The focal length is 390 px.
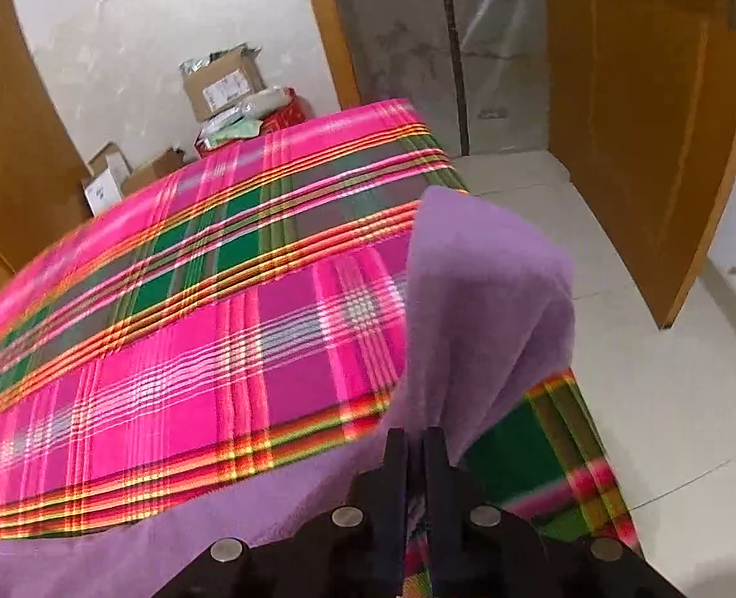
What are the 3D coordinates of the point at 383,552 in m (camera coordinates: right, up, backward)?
(0.002, -0.051, -0.067)

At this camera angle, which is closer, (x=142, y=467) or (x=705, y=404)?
(x=142, y=467)

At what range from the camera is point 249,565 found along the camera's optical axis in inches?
2.47

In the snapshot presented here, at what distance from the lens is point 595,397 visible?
801 mm

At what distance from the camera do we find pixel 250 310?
0.759 feet

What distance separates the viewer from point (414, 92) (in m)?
1.39

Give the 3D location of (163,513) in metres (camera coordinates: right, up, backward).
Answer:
(-0.102, -0.098, -0.148)

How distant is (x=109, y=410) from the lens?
209 mm

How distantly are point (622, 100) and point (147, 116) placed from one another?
1.46 m

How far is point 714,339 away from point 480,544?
1.17 metres

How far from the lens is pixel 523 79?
4.402 ft

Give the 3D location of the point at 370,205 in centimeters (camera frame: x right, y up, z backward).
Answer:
(0.1, 6.7, -27.5)

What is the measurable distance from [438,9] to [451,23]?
0.253 feet

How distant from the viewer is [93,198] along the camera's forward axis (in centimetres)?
109.3

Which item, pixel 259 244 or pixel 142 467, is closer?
pixel 142 467

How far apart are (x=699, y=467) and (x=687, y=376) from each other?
0.25m

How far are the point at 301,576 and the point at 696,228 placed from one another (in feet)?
3.15

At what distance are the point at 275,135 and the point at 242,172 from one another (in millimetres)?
83

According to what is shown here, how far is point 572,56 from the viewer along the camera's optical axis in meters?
1.04

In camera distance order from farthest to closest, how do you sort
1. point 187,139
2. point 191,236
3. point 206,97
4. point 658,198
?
point 187,139 > point 206,97 > point 658,198 > point 191,236

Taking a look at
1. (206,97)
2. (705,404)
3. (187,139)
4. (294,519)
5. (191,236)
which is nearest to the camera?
(294,519)

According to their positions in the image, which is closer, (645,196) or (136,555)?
(136,555)

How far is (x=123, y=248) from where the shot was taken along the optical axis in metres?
0.36
